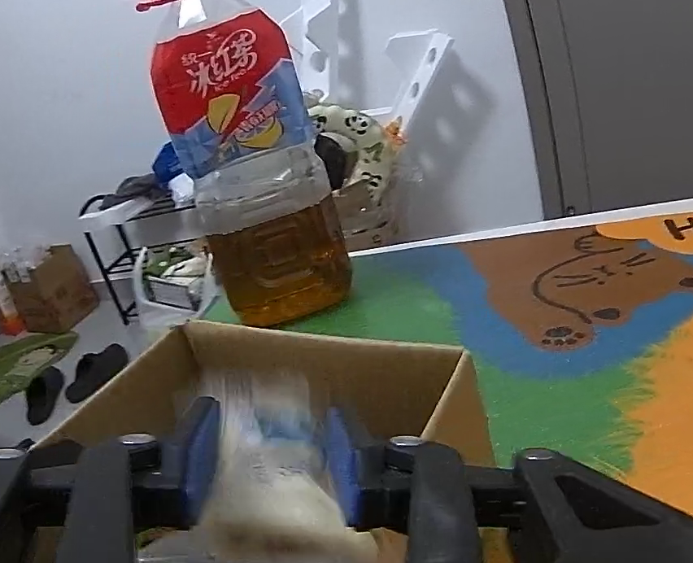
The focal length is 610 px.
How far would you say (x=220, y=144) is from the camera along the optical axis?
427 millimetres

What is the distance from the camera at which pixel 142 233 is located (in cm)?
235.3

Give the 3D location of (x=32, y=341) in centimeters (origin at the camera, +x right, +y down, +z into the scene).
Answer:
(-133.6, 26.5, 235.9)

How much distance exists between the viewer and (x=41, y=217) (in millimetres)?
2427

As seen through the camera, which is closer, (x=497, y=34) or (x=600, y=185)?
(x=497, y=34)

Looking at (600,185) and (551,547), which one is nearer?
(551,547)

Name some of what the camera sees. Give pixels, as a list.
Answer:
- blurred cream bread packet (269, 488)

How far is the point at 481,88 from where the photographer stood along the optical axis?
5.900 feet

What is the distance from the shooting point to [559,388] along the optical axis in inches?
13.37

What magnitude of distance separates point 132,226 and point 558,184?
1.63 meters

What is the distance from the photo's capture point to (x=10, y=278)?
234.2 centimetres

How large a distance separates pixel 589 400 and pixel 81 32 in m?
2.21

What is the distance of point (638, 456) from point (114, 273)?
2338 mm

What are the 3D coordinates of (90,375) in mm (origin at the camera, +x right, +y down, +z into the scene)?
(-852, 321, 1901)

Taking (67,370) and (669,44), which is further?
(67,370)

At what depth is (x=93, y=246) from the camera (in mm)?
2168

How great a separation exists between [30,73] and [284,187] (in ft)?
7.12

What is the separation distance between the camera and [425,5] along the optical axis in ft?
5.61
